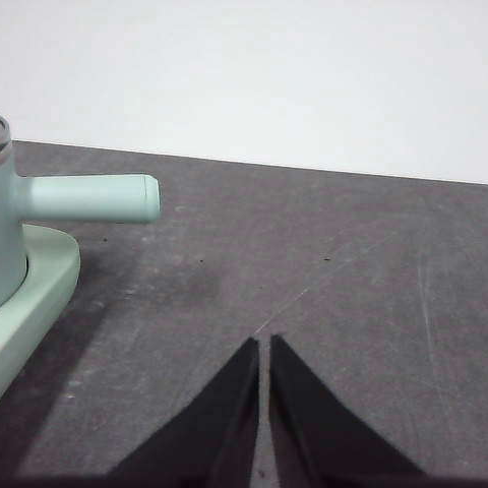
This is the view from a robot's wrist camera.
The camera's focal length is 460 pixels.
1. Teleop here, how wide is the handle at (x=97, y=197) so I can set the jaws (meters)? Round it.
Around 0.03 meters, I'd say.
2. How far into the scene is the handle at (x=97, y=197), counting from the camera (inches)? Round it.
11 inches from the camera.
